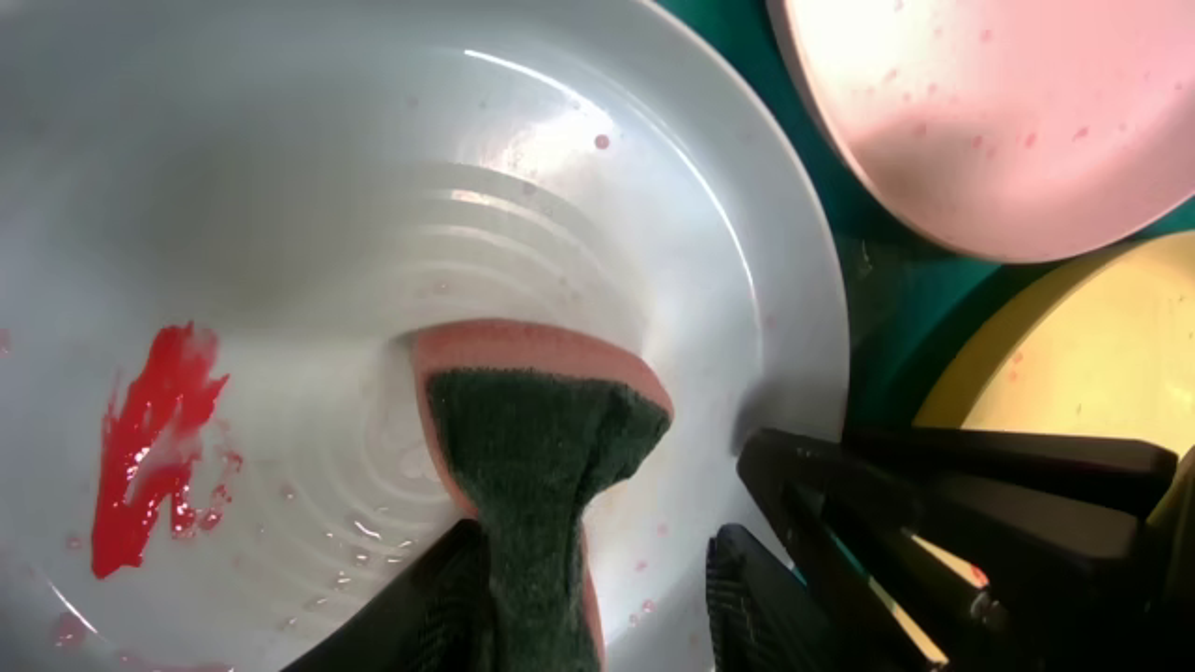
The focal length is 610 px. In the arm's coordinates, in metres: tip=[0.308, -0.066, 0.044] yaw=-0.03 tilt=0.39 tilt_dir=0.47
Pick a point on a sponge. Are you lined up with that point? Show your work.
Sponge: pixel (546, 407)
Spot straight below the gripper: (562, 500)
Error right in the image ≈ -0.003 m
Error up in the image ≈ 0.018 m
Image right, in the arm's axes = (cos(yaw), sin(yaw)) = (cos(-0.03), sin(-0.03)) = (1.000, -0.030)
Image up, in the arm's axes = (-sin(yaw), cos(yaw)) = (0.030, 1.000)
Move = error right * image right + error up * image up = -0.003 * (1.000, -0.030) + 0.018 * (0.030, 1.000) = (-0.002, 0.018) m
Target = tip + move = (0.308, -0.066) + (-0.002, 0.018) = (0.306, -0.048) m
Distance to move = sqrt((-0.002)^2 + 0.018^2) = 0.018 m
Lined up (within 0.02 m)? 0.018 < 0.02, so yes
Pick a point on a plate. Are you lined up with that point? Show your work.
Plate: pixel (312, 178)
Spot straight below the gripper: (562, 500)
Error right in the image ≈ -0.038 m
Error up in the image ≈ 0.056 m
Image right, in the arm's axes = (cos(yaw), sin(yaw)) = (cos(-0.03), sin(-0.03)) = (1.000, -0.030)
Image up, in the arm's axes = (-sin(yaw), cos(yaw)) = (0.030, 1.000)
Move = error right * image right + error up * image up = -0.038 * (1.000, -0.030) + 0.056 * (0.030, 1.000) = (-0.036, 0.057) m
Target = tip + move = (0.308, -0.066) + (-0.036, 0.057) = (0.272, -0.009) m
Distance to move = sqrt((-0.036)^2 + 0.057^2) = 0.067 m
Lined up (within 0.02 m)? 0.067 >= 0.02, so no
